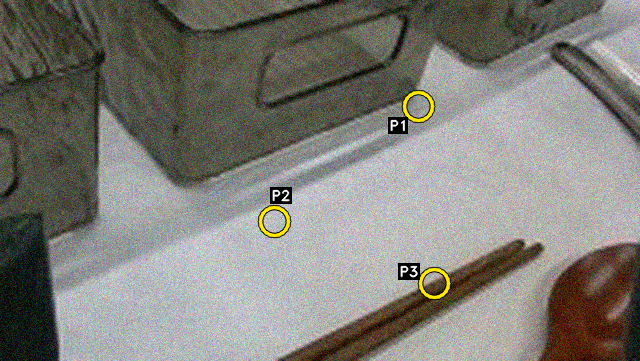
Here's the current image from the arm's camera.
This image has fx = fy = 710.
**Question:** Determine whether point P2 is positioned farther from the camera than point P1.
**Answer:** No

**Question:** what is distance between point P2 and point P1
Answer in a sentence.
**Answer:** The estimated distance from point P1 to point P2 is 12 cm.

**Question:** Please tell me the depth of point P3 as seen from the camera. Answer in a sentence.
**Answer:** Along the camera's viewing axis, point P3 is 29 cm out.

